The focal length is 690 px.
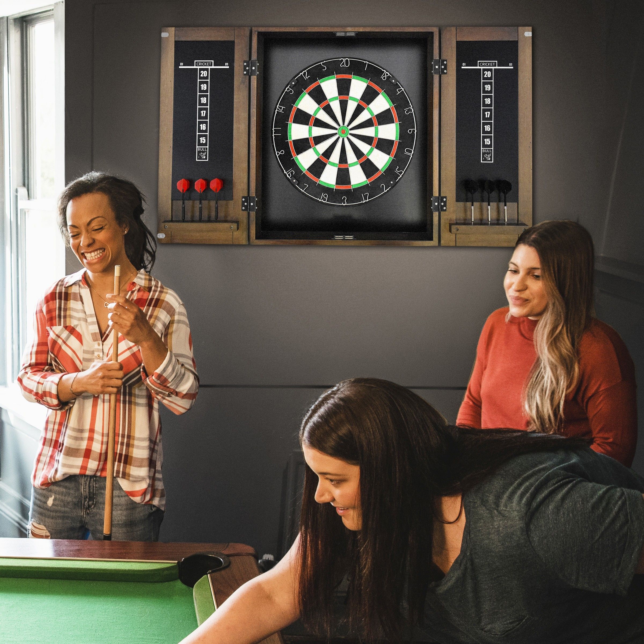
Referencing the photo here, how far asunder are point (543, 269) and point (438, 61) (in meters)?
1.26

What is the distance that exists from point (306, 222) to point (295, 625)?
5.46 ft

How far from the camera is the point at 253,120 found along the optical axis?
9.32 ft

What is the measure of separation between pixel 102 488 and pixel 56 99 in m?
1.87

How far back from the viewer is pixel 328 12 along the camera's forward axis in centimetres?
286

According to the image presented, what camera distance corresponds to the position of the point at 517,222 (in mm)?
2842

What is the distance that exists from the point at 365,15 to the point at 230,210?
0.98 m

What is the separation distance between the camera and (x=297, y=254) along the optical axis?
2922mm

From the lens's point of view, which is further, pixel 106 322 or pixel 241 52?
pixel 241 52

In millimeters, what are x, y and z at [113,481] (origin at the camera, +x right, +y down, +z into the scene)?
(-588, 450, 1929)

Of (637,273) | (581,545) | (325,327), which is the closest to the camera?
(581,545)

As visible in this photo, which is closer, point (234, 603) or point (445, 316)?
point (234, 603)

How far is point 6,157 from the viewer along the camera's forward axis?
346 cm

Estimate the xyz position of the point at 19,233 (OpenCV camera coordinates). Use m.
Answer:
(-1.55, -0.45, 3.50)

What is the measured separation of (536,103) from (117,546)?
2333 millimetres

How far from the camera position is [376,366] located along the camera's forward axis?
2.96 metres

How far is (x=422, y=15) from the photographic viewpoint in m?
2.84

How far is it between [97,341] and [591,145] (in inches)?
83.6

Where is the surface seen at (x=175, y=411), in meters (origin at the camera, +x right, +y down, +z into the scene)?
(-0.44, 0.27, 2.04)

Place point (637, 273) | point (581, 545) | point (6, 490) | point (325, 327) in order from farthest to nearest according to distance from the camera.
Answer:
1. point (6, 490)
2. point (325, 327)
3. point (637, 273)
4. point (581, 545)

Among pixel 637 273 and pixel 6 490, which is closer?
pixel 637 273

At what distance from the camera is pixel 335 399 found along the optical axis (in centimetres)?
128

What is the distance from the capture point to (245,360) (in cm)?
296
